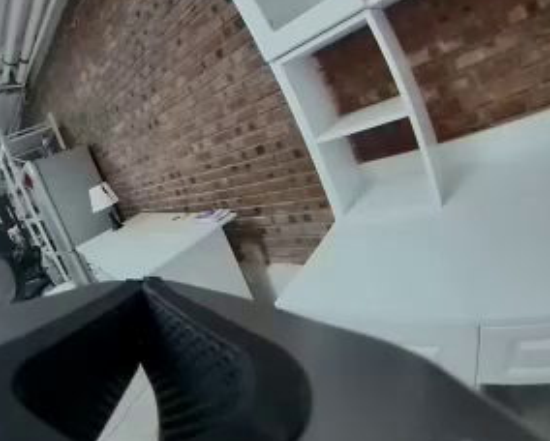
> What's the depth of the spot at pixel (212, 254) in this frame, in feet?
The depth is 4.4 feet.
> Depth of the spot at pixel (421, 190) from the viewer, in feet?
Roughly 2.9 feet.
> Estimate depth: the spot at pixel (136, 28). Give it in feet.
It's about 4.1 feet away.
